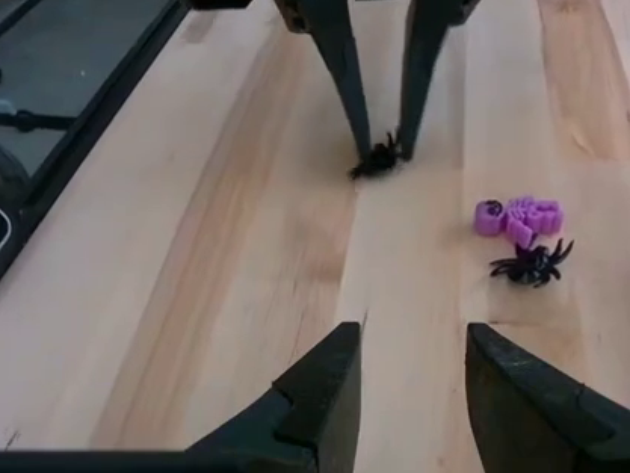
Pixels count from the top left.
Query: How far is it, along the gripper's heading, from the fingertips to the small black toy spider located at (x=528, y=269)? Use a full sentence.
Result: Looking down the gripper's axis, the fingertips are behind the small black toy spider located at (x=528, y=269) by 80 mm.
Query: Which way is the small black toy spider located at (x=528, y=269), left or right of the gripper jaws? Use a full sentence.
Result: In the photo, the small black toy spider located at (x=528, y=269) is found to the right of the gripper.
